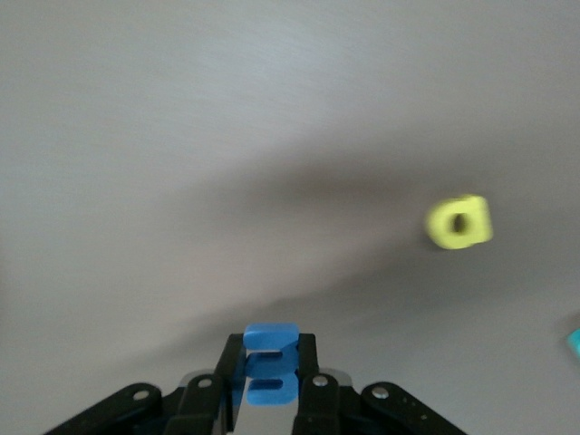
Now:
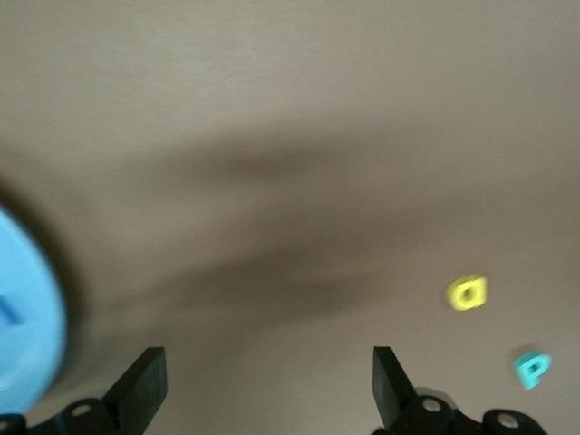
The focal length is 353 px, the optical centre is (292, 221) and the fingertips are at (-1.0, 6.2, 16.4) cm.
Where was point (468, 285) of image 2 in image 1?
[457, 210]
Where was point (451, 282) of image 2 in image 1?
[429, 206]
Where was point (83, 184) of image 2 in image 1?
out of view
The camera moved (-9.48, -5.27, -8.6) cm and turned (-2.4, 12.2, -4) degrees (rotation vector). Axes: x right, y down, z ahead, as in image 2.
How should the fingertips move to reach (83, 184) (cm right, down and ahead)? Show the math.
Same point in image 1: out of view, so can't triangulate
Depth by eye ≈ 20.9 cm
Right of the camera = (x − centre x) × depth / focal length = (83 − 292) × 20.9 / 353 = -12.4 cm
Down from the camera = (y − centre y) × depth / focal length = (184 − 221) × 20.9 / 353 = -2.2 cm
Offset = (right, down, depth) − fingertips = (-12.4, -2.2, 20.9) − (-1.0, 6.2, 16.4) = (-11.4, -8.4, 4.5) cm
Between the fingers? no
